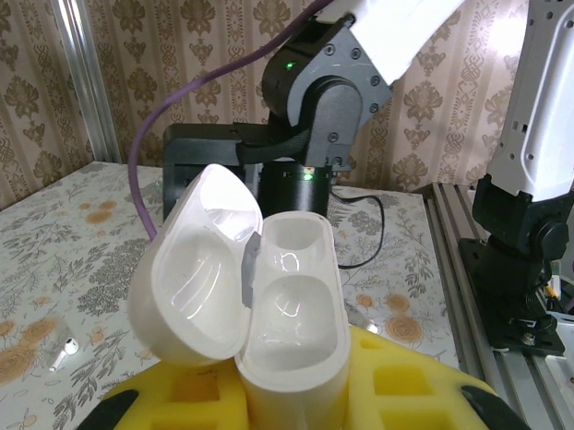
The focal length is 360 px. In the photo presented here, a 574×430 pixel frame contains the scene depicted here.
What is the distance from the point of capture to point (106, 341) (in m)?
0.374

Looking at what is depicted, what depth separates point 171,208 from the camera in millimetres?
233

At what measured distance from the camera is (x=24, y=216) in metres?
0.597

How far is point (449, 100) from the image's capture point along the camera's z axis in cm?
63.5

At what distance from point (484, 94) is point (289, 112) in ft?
1.793

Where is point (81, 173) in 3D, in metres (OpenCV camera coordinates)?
(-0.427, -0.087, 0.750)

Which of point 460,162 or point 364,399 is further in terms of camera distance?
point 460,162

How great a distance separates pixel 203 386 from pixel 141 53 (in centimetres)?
79.4

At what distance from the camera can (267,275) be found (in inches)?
3.04

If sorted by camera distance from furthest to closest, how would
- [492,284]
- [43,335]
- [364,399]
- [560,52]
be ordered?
1. [492,284]
2. [43,335]
3. [560,52]
4. [364,399]

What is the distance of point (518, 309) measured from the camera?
393mm

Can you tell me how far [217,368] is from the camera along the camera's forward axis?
67 mm

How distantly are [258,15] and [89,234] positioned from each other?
46.9cm

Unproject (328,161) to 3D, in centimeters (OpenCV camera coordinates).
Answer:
(2.7, -3.5, 23.6)

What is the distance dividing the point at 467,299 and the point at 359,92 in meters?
0.324

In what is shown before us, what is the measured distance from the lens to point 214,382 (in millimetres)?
65

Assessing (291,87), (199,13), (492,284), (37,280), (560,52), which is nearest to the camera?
(291,87)

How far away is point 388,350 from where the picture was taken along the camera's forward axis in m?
0.074

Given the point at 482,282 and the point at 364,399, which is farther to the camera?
the point at 482,282

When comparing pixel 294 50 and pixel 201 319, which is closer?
pixel 201 319

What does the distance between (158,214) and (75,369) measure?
29.6cm

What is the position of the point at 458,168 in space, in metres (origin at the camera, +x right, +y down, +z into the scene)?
(0.333, -0.091, 0.691)

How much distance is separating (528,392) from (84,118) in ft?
2.924
